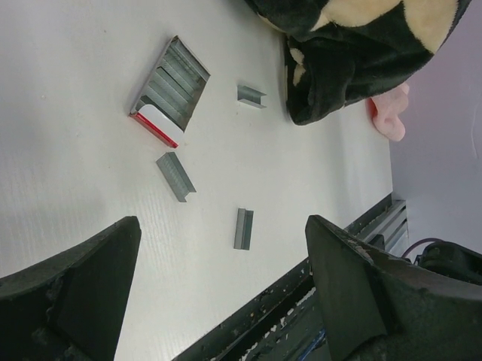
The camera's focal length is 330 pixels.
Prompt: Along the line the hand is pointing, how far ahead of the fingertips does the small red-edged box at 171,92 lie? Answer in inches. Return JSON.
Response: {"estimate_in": 4}

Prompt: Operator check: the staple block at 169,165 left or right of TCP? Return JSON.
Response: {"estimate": "left"}

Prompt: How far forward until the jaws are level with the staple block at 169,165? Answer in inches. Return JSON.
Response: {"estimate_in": 3}

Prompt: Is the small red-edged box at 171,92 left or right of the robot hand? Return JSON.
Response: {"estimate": "left"}

